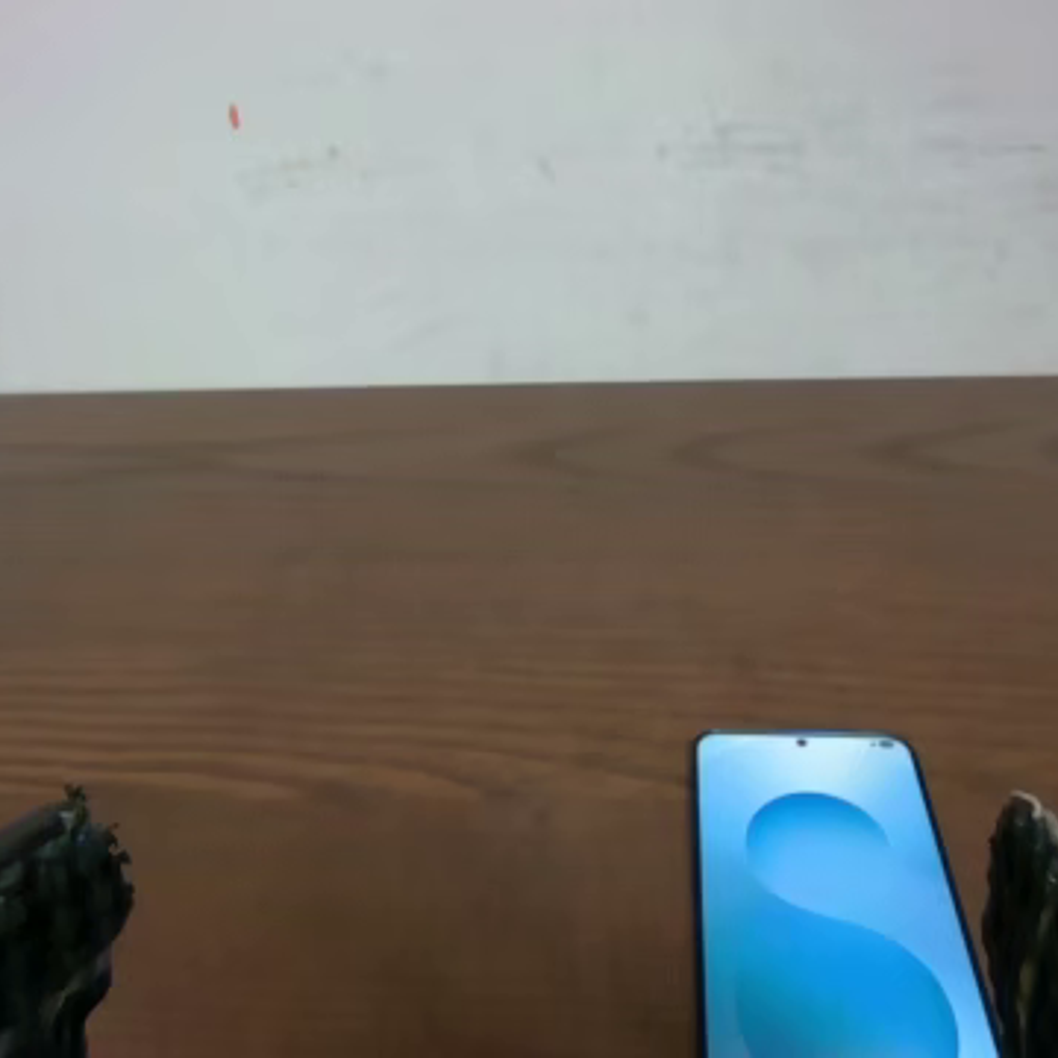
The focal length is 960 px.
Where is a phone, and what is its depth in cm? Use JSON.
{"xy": [839, 974], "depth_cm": 25.4}
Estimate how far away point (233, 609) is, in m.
0.42
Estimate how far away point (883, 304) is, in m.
0.59
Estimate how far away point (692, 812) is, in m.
0.31
